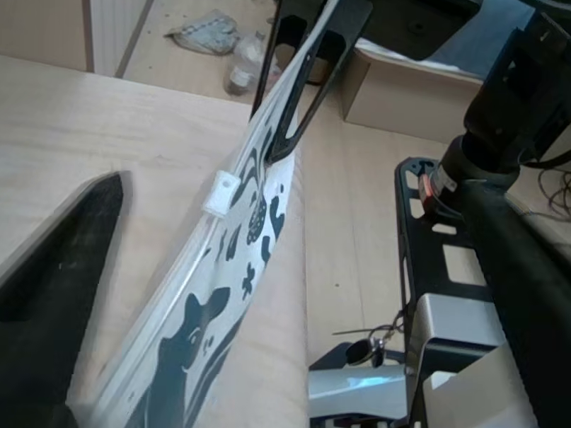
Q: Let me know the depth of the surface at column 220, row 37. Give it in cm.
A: About 173 centimetres.
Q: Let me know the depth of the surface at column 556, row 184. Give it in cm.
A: About 169 centimetres.
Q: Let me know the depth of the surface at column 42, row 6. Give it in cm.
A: About 32 centimetres.
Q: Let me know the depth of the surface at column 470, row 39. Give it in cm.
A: About 131 centimetres.
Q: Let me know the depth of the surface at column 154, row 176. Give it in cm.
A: About 32 centimetres.
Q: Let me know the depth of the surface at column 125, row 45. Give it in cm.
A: About 155 centimetres.
